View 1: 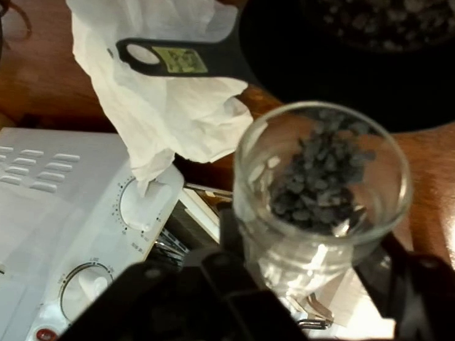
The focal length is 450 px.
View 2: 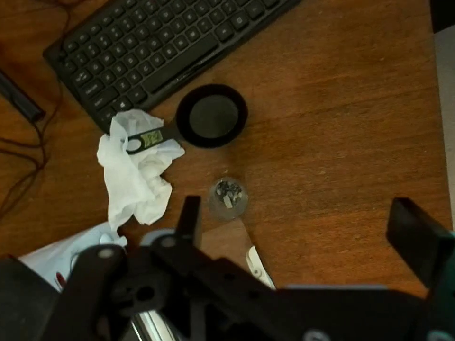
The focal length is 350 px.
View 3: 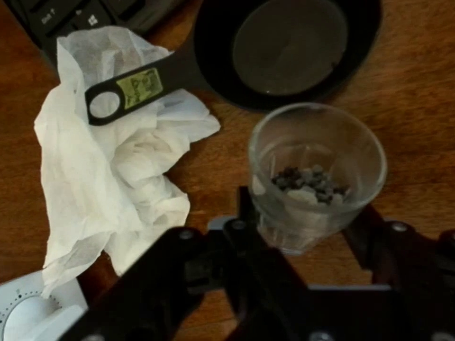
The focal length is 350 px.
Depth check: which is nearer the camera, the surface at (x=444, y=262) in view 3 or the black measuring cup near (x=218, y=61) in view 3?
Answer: the surface at (x=444, y=262) in view 3
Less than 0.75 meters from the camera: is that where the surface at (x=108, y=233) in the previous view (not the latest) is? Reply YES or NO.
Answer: YES
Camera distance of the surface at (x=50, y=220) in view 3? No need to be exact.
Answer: 0.20 meters
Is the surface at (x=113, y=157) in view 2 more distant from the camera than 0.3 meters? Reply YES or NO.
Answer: YES
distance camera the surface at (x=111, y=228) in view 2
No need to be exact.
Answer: 0.44 meters
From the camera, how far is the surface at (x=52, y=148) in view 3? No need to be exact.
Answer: 0.20 meters
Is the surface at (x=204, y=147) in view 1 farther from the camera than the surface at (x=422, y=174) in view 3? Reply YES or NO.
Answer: YES
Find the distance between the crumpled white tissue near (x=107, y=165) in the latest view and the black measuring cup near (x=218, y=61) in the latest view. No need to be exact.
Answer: 0.09 meters
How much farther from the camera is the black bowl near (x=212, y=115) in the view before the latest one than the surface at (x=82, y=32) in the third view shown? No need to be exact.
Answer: 0.27 meters
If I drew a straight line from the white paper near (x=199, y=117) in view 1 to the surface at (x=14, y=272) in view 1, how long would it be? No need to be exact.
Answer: 0.16 meters
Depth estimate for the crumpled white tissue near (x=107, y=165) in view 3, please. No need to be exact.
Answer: 0.19 meters
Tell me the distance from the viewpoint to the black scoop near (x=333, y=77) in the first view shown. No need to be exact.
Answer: 0.19 meters
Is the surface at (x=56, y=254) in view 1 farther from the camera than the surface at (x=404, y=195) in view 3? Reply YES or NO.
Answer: YES
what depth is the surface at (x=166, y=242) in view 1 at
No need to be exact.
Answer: 0.49 meters
